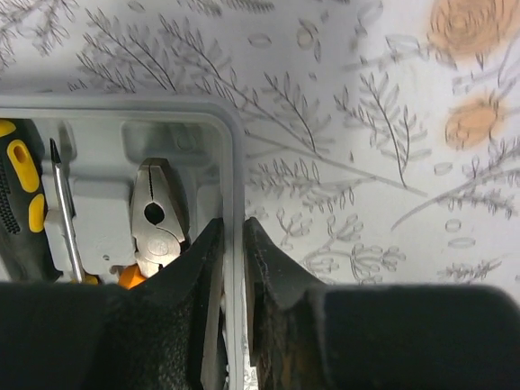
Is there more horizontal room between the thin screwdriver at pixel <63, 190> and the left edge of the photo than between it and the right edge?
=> no
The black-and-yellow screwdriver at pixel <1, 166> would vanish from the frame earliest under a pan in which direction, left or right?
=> right
